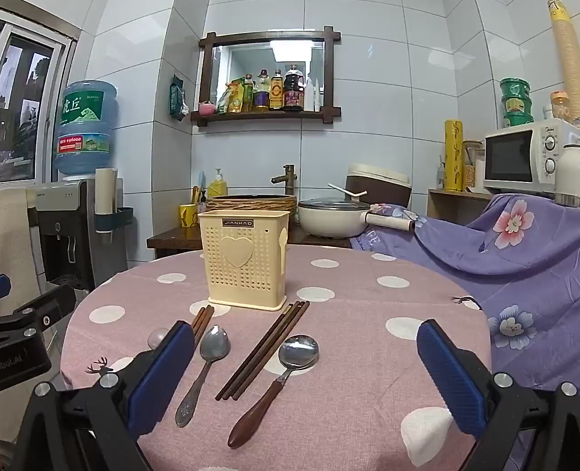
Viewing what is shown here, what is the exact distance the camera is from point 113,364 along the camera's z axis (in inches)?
10.37

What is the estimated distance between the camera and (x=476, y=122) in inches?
42.81

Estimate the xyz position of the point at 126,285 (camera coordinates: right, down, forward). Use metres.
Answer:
(-0.356, 0.106, 0.516)

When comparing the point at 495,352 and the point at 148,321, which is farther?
the point at 495,352

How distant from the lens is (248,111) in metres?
1.274

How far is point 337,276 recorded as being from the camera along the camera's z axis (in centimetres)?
60.4

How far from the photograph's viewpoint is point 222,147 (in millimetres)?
1388

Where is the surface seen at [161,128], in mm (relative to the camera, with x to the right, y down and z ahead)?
(-569, -469, 1058)

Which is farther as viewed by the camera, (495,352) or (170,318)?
(495,352)

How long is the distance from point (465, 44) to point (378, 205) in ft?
3.674

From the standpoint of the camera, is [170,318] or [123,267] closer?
[170,318]

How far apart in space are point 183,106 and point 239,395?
123.7cm

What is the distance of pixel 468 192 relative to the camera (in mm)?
951

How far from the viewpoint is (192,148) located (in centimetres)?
139.7

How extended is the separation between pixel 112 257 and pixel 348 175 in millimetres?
1106

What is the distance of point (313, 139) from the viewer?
1.353 metres

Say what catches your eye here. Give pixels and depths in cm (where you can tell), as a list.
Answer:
- metal spoon (206, 369): 27.9 cm
- microwave (524, 161): 68.4 cm
- wooden-handled spoon (278, 382): 25.7 cm
- purple floral cloth (551, 266)
- cream perforated utensil holder (244, 261): 43.4 cm
- pot (331, 217): 96.2 cm

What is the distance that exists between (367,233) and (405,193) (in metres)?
0.342
